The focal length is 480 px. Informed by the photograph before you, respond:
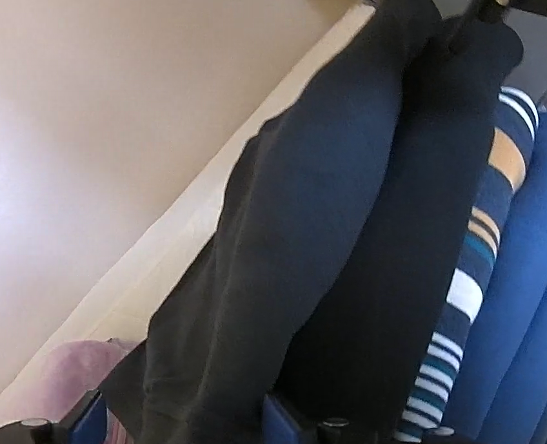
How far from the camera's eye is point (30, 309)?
0.928 meters

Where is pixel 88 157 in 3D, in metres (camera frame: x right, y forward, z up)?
(-0.333, 0.834, 0.125)

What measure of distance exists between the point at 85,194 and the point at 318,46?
504 mm

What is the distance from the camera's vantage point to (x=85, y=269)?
917mm

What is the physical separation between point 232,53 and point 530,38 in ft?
1.665

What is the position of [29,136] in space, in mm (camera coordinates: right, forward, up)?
(-436, 795, 169)

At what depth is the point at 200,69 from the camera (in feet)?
2.667

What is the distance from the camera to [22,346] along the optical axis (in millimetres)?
958

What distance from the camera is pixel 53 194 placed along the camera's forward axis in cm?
84.5

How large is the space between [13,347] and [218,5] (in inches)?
33.47

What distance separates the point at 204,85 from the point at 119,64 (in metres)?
0.155

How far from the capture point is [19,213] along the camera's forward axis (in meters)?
0.845

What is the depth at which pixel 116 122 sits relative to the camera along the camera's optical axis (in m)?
0.820

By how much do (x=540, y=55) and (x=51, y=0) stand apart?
81.0 cm

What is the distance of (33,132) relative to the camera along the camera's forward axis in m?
0.794

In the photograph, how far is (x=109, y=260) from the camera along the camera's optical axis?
0.919 m

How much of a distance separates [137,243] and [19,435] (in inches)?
32.23

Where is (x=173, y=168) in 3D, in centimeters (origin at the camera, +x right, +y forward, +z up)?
(-18.1, 87.3, 10.0)
